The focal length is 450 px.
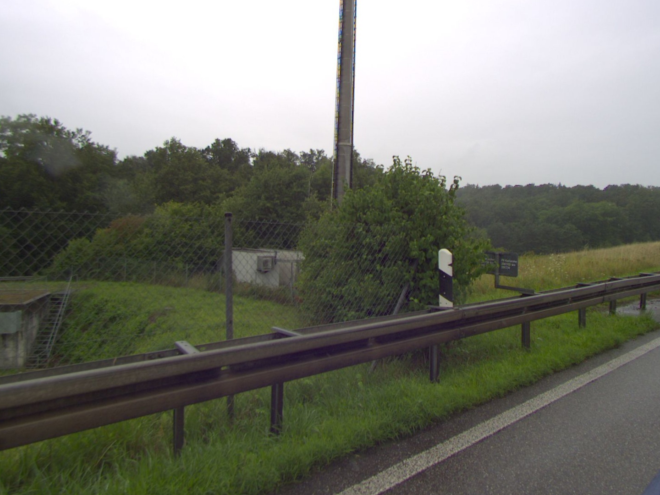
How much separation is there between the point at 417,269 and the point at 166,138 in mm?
70513

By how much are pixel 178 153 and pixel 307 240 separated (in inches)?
2473

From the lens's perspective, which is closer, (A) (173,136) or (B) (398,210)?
(B) (398,210)

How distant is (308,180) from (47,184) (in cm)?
3312

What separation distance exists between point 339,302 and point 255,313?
57.5 feet

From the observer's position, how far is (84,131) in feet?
190

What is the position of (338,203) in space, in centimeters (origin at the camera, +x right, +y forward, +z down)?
(12, 639, -60)

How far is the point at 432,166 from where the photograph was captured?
5.78 meters

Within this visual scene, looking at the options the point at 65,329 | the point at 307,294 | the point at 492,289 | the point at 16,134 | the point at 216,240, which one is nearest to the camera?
the point at 307,294

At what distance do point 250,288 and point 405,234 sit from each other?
24.4m

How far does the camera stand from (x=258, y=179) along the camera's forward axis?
1728 inches

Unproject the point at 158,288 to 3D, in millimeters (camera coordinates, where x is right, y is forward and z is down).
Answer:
(-11163, 29453, 2570)

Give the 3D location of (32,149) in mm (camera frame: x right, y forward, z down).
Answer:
(-37778, 56606, -11923)

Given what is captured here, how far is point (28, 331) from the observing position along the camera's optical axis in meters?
23.2

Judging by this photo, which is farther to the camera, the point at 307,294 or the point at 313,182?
the point at 313,182

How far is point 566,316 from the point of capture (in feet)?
26.8

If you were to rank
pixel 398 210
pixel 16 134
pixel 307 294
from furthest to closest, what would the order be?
pixel 16 134 > pixel 307 294 > pixel 398 210

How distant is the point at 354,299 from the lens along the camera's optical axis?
6.67 m

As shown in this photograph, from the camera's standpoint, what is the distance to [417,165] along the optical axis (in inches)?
236

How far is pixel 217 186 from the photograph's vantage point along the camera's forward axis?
229 ft

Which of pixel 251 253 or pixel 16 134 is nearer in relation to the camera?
pixel 251 253

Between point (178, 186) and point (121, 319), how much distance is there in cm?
4562

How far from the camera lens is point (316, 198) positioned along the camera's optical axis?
4329cm
